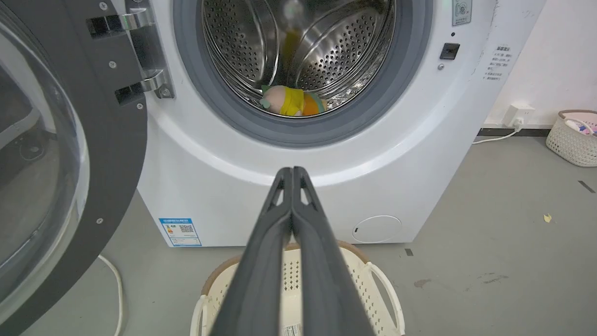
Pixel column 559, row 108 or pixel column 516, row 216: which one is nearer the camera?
pixel column 516, row 216
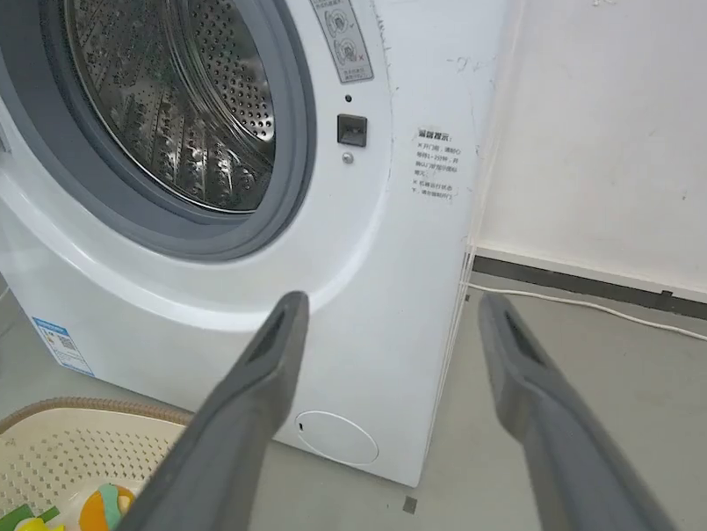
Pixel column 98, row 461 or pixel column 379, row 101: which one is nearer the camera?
pixel column 379, row 101
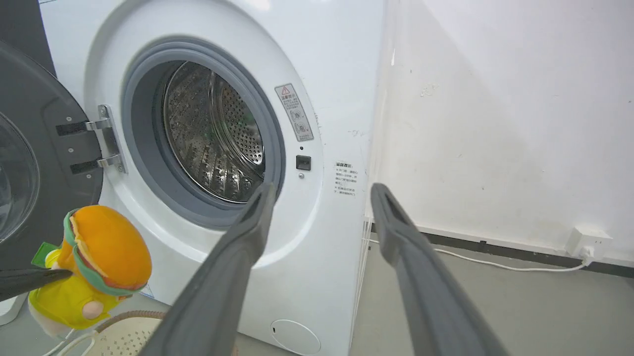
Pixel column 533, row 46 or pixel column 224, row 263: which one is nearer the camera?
pixel column 224, row 263
